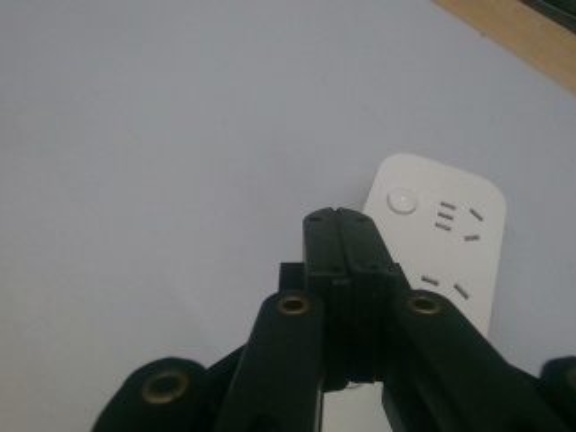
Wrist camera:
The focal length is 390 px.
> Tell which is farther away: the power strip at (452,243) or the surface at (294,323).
The power strip at (452,243).
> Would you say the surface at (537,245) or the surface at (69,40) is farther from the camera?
The surface at (69,40).
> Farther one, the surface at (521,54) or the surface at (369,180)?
The surface at (521,54).
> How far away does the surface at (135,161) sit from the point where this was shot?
Roughly 234 millimeters.
